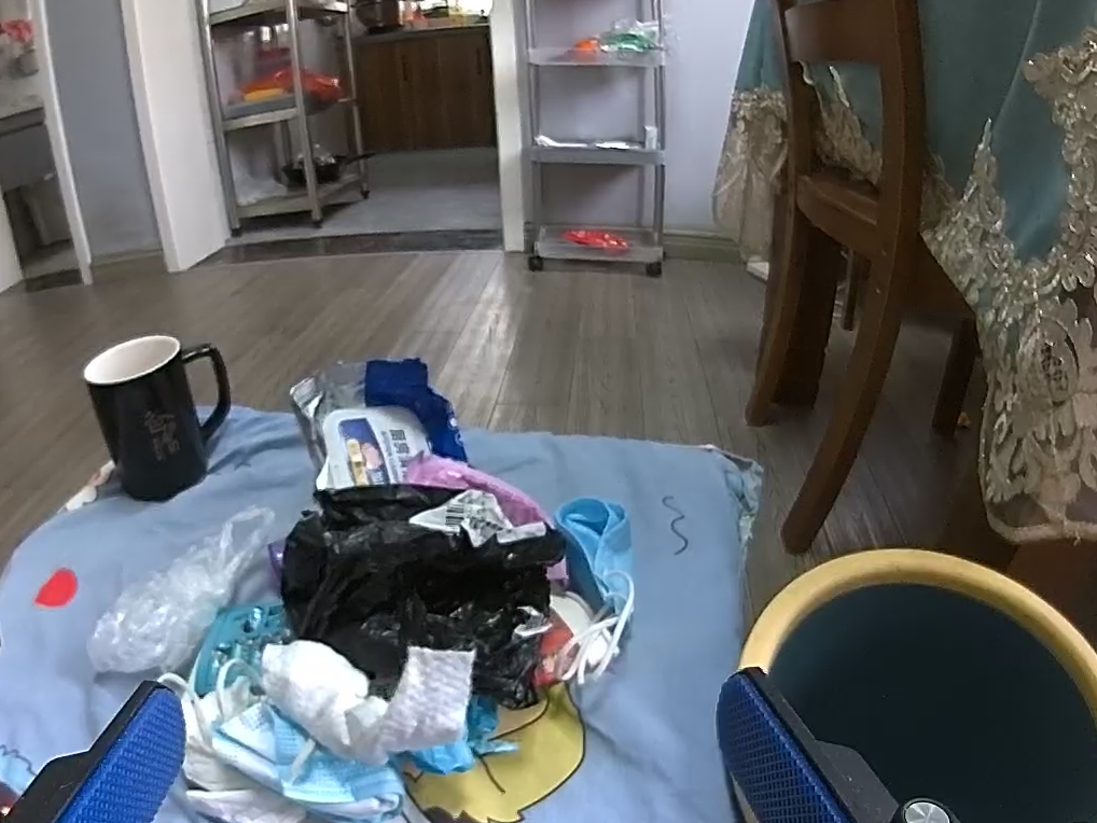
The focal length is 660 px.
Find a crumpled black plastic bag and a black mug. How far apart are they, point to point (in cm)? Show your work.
Crumpled black plastic bag: pixel (411, 583), depth ≈ 30.4 cm
Black mug: pixel (155, 423), depth ≈ 46.7 cm
Gap in the image plane ≈ 22.8 cm
Depth gap = 46.7 − 30.4 = 16.3 cm
Straight-line distance = √(gap in the image plane² + depth gap²) = √(22.8² + 16.3²) = 28.0 cm
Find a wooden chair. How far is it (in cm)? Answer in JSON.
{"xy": [897, 128], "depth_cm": 42.2}
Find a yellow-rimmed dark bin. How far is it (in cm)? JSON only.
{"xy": [939, 723], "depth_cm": 35.6}
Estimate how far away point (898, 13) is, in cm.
34.7
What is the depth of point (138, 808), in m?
0.09
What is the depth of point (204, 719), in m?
0.30
